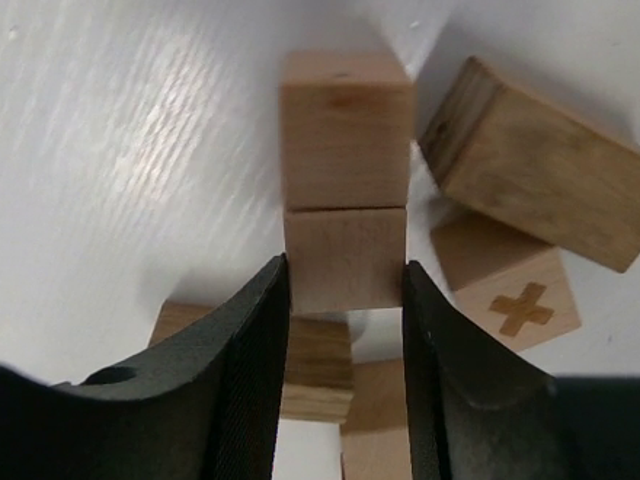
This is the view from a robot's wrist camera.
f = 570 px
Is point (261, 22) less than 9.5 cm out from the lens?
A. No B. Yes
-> A
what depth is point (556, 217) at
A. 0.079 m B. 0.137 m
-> B
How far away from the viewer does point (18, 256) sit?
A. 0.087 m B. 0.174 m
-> B
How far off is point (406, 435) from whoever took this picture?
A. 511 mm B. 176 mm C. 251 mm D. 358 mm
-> B
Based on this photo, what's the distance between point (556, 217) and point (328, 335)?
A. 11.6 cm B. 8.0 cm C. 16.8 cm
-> B
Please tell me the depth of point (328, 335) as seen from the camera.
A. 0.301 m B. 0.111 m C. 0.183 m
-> C
